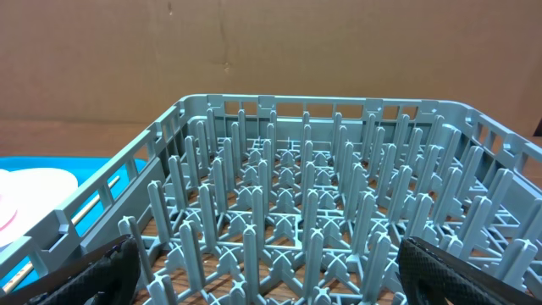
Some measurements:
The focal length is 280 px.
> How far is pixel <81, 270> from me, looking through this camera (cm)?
6.8 cm.
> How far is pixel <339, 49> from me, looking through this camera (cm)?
53.2 cm.
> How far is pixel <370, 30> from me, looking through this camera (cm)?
51.1 cm.
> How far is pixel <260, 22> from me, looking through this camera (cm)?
52.3 cm.
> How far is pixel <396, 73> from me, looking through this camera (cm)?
54.2 cm.
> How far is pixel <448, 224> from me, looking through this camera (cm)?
31.9 cm.
